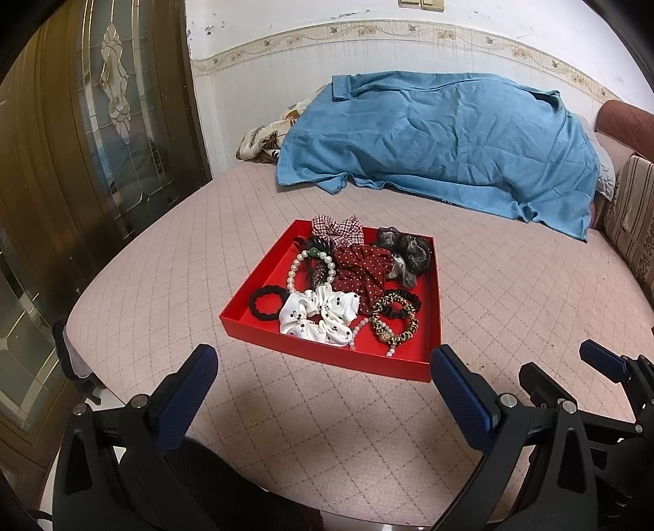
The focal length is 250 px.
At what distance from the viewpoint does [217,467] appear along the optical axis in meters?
0.17

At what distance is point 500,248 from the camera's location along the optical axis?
1.324ft

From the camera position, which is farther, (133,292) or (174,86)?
(174,86)

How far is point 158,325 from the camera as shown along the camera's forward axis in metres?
0.30

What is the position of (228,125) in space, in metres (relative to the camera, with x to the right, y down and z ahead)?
(-0.478, -0.744, 1.030)

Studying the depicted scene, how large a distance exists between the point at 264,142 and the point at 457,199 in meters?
0.62

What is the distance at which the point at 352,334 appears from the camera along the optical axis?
0.894 feet

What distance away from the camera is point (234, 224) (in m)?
0.51

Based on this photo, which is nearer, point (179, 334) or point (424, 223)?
point (179, 334)

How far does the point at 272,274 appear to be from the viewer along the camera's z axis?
1.199 ft

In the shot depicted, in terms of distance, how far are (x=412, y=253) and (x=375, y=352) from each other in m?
0.14

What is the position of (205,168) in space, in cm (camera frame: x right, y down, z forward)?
(-60.2, -53.3, 109.0)

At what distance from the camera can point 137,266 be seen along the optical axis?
422 mm

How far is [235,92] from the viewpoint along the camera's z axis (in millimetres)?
901

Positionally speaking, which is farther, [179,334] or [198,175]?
[198,175]

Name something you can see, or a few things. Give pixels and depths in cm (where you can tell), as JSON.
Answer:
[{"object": "white dotted scrunchie", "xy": [317, 315], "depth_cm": 28.3}, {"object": "glass-panelled wooden door", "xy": [82, 135]}, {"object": "pearl bracelet", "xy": [291, 272]}, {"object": "blue blanket", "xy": [442, 139], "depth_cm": 51.8}, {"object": "shallow red tray", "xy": [262, 304], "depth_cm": 31.8}]

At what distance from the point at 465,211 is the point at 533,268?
0.22m
